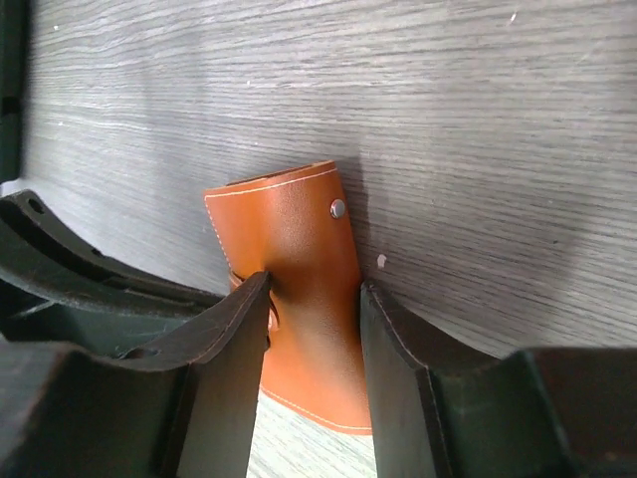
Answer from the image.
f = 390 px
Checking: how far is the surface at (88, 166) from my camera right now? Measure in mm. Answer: 303 millimetres
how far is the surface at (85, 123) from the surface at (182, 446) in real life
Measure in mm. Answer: 297 millimetres
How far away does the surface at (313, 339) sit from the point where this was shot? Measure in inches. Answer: 5.8 inches
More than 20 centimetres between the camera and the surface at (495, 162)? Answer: no
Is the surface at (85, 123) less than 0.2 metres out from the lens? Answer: no
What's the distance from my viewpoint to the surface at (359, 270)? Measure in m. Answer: 0.148 metres
